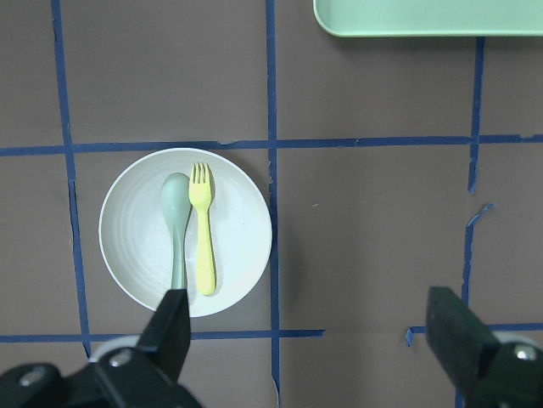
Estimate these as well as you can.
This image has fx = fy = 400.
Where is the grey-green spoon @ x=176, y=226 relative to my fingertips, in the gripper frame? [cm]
Left 13.8 centimeters, down 5.2 centimeters, forward 29.8 centimeters
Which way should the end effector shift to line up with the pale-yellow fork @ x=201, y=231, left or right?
Left
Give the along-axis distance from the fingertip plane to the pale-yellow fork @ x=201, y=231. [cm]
29.9 centimeters
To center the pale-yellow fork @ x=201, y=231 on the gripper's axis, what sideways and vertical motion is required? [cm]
Left 10.9 centimeters, down 5.8 centimeters
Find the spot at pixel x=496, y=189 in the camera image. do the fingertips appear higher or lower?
Lower
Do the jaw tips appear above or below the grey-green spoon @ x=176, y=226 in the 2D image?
Below
